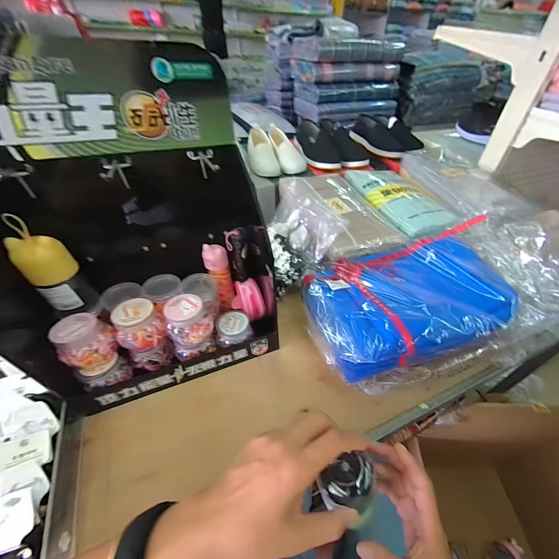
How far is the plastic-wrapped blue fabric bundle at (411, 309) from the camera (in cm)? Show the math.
Opposite edges: (320, 350), (511, 286)
Actual span ≈ 35.4 cm
Span in the image = √((511 - 320)² + (350 - 286)²) = 201 px
Focal length ≈ 270 px
Depth = focal length × actual span / span in the image = 270 × 35.4 / 201 = 47.6 cm
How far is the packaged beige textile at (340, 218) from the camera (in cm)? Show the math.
Opposite edges: (279, 181), (408, 241)
Actual span ≈ 34.1 cm
Span in the image = √((408 - 279)² + (241 - 181)²) = 142 px
Depth = focal length × actual span / span in the image = 270 × 34.1 / 142 = 64.8 cm
